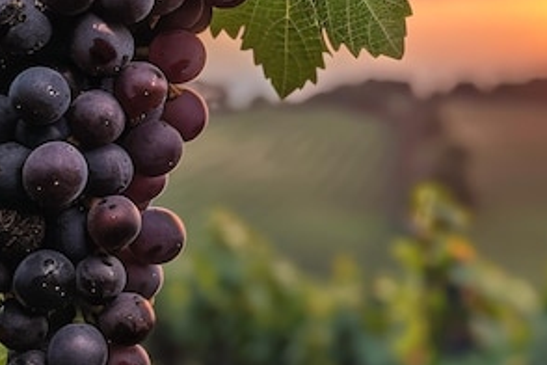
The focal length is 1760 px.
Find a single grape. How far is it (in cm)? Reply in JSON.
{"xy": [54, 174], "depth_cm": 37.9}
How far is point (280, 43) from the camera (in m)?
0.46
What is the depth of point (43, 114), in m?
0.38
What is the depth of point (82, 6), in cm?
38.3
